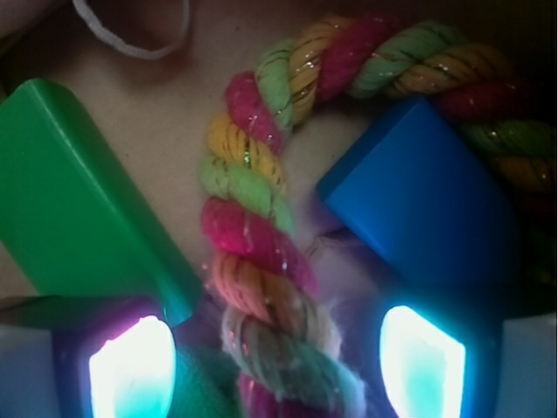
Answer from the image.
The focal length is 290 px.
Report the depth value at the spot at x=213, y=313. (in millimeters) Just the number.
79

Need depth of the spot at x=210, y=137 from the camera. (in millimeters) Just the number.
61

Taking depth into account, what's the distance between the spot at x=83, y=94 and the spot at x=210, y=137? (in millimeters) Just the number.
42

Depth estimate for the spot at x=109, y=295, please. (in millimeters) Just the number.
63

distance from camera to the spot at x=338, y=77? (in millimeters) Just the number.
62

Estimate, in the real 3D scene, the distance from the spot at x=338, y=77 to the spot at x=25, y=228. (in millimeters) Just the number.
77

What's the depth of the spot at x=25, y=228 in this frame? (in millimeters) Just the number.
60

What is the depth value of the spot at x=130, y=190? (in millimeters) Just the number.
70

